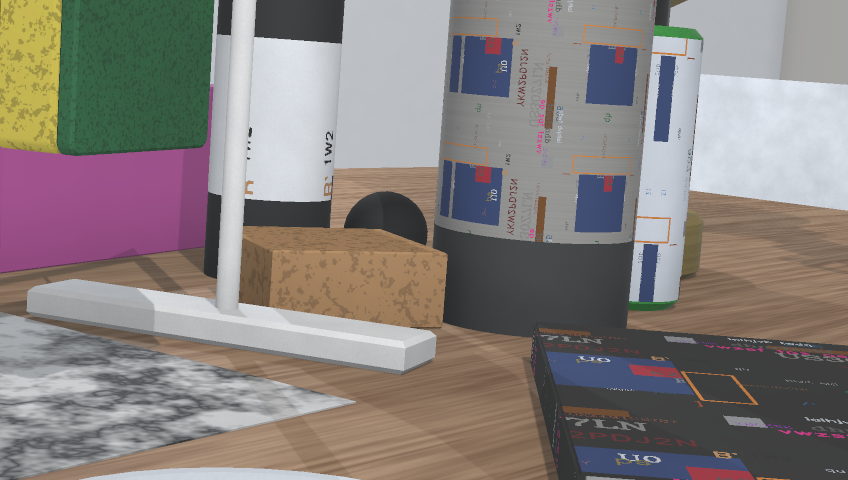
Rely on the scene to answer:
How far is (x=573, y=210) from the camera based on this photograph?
60.7 centimetres

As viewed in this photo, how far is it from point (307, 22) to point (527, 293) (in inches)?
6.81

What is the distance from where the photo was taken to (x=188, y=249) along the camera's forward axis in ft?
2.61

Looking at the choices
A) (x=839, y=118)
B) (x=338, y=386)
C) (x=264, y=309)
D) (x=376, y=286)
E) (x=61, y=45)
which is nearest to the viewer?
(x=61, y=45)

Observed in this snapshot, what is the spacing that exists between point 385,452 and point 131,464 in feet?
0.24

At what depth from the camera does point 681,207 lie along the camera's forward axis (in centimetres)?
70.2

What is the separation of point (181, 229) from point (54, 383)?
0.32 m

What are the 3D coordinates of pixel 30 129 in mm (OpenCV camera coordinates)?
(-112, -31, 420)

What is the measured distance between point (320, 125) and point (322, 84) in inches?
0.76

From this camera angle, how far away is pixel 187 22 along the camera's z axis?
0.46 meters

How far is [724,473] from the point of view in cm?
36.3

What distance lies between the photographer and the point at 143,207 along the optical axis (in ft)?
2.48

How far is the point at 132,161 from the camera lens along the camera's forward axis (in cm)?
74.5

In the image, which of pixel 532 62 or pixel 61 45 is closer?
pixel 61 45

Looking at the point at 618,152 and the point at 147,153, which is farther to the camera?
the point at 147,153

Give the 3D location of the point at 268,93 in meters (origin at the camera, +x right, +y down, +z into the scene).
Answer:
(-0.072, -0.068, 0.685)

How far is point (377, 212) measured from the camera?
0.73m
